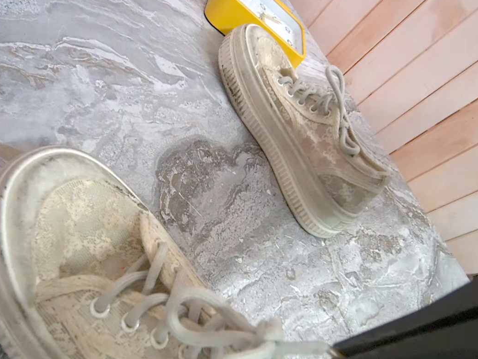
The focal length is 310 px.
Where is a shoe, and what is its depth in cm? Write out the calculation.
Pixel: (329, 174)
Edges: (251, 24), (357, 216)
Size in pixels = sqrt((357 - 251)^2 + (216 - 24)^2) = 219 px
True size ≈ 22.6 cm
Distance from the camera = focal length * true size / size in pixels = 310 * 22.6 / 219 = 32.0 cm
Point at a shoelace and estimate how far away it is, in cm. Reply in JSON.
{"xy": [308, 91], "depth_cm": 32.2}
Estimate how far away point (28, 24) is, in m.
0.245
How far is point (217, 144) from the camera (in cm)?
31.2
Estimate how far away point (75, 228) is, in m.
0.155
